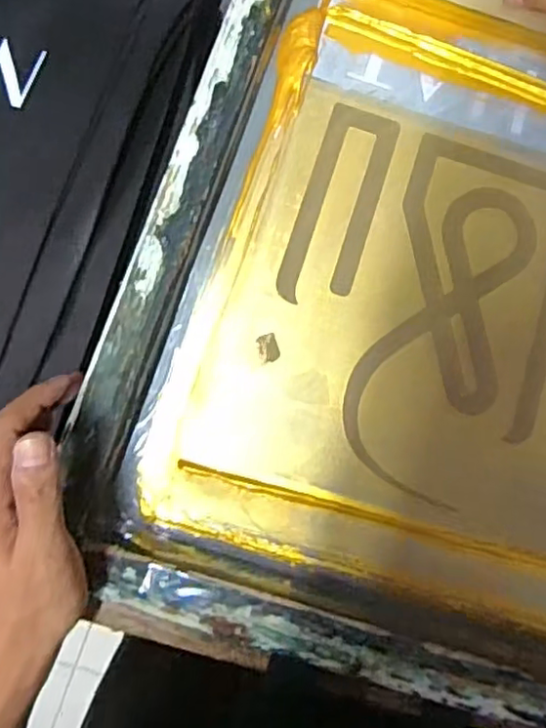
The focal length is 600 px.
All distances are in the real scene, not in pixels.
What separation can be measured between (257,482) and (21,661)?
151 millimetres

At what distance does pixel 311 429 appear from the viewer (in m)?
0.438

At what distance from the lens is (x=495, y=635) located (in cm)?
42.4

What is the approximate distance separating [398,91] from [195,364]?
0.824 feet

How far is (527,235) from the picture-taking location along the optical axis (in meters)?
0.422

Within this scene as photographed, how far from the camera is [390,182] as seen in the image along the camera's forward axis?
0.426 metres

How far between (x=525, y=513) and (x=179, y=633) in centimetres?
24.0

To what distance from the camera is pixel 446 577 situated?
16.97 inches

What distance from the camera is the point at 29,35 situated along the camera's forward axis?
51.6cm

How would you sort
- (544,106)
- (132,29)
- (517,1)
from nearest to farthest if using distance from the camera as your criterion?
(517,1), (544,106), (132,29)

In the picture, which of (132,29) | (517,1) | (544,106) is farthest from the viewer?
(132,29)

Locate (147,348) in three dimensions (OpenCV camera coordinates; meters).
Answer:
(-0.076, -0.014, 0.401)

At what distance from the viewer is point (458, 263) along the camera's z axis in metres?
0.426

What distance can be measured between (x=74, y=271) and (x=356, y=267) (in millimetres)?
215

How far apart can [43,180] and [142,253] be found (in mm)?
159

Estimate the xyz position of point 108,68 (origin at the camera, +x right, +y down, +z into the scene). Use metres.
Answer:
(-0.137, -0.244, 0.480)

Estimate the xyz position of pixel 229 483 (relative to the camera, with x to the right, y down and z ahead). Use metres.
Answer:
(-0.026, 0.074, 0.442)

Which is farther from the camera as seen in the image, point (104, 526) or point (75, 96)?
point (75, 96)

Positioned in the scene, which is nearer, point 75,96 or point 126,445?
point 126,445

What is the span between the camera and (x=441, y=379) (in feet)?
1.414

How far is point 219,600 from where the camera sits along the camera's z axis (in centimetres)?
40.7

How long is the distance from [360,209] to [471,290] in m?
0.101
